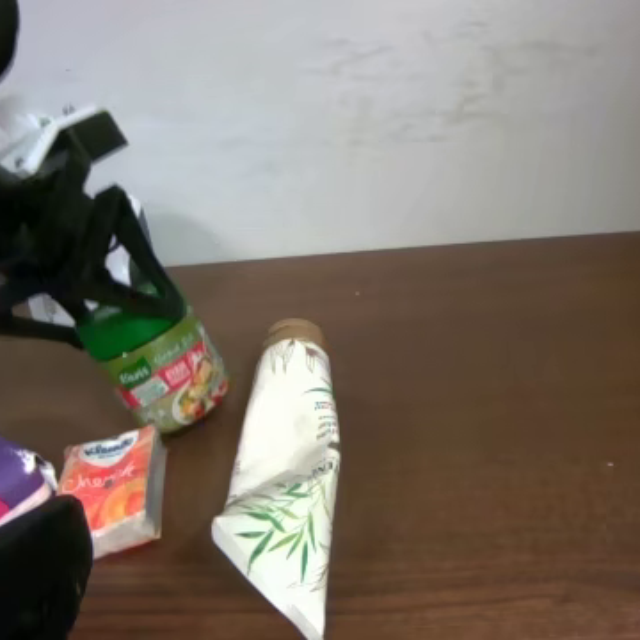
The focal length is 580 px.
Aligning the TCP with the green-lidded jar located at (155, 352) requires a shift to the left.
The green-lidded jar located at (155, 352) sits 34.2 centimetres from the camera.
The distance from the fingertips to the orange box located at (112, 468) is 27.3 centimetres.
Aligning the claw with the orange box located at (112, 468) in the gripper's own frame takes 14.7 centimetres left and 13.9 centimetres down.
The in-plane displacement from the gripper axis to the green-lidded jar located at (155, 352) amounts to 13.1 centimetres left and 9.0 centimetres down.
